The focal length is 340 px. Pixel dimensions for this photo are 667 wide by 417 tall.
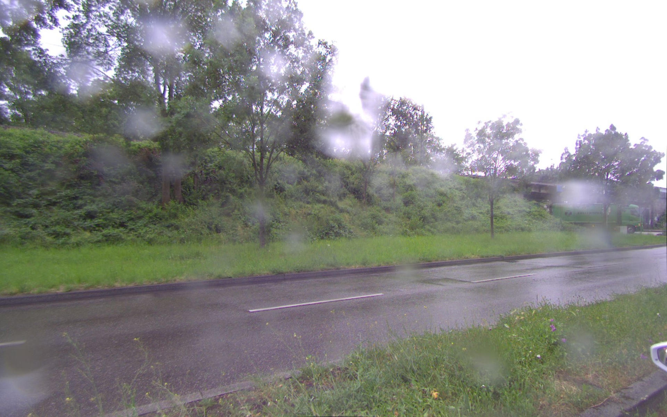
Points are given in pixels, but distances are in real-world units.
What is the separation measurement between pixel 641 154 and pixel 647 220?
55.5 metres

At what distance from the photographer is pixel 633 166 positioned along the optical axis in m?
29.7

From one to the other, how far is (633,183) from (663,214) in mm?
60049

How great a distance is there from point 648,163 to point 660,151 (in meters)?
1.08

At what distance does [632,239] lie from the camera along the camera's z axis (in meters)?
22.7

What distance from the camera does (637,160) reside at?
26.1 metres

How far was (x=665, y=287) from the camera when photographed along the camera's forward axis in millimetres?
5844

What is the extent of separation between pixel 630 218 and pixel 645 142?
934 inches

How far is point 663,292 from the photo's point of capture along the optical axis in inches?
217

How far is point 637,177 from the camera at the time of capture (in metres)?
26.2

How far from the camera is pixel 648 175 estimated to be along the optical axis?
25643 millimetres

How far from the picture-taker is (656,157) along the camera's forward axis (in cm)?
2632

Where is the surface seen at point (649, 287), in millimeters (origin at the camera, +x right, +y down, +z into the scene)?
(5857, 1368, 6402)

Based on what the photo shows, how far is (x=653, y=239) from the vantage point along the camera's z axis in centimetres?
2422

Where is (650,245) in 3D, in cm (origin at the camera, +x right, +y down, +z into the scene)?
(2149, 225, 2339)

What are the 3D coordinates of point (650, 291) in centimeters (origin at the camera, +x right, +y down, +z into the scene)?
(547, 135, 595)

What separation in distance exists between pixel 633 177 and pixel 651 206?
176ft

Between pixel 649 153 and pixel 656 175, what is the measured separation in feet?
6.29
